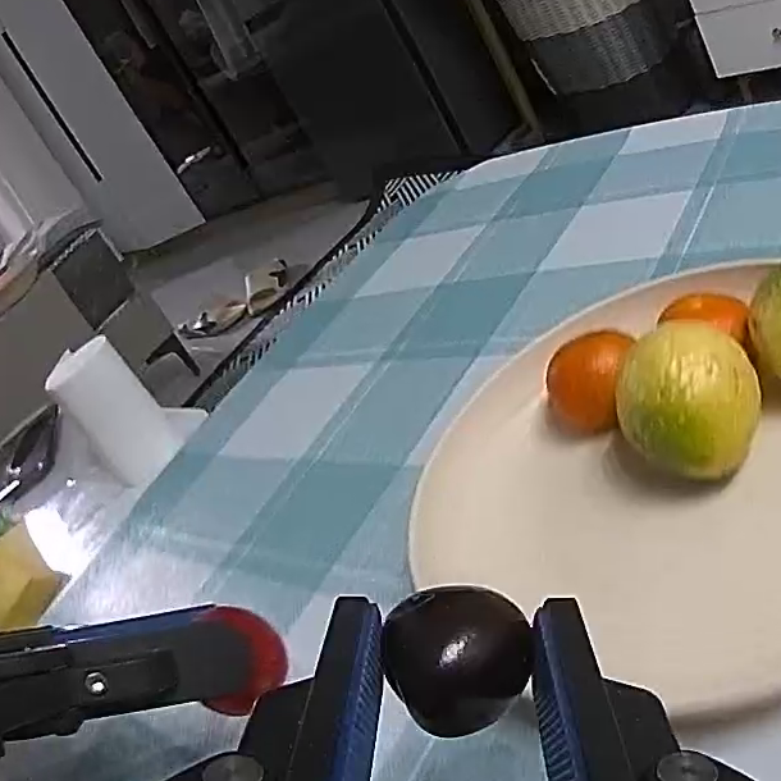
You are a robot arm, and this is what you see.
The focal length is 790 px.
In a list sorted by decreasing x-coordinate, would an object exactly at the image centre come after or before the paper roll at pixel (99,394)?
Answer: Before.
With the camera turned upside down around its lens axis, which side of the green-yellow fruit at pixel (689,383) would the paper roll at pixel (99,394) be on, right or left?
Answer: Right.
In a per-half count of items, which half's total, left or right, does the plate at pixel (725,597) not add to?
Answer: Left.
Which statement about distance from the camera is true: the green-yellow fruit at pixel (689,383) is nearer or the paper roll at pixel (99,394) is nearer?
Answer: The green-yellow fruit is nearer.
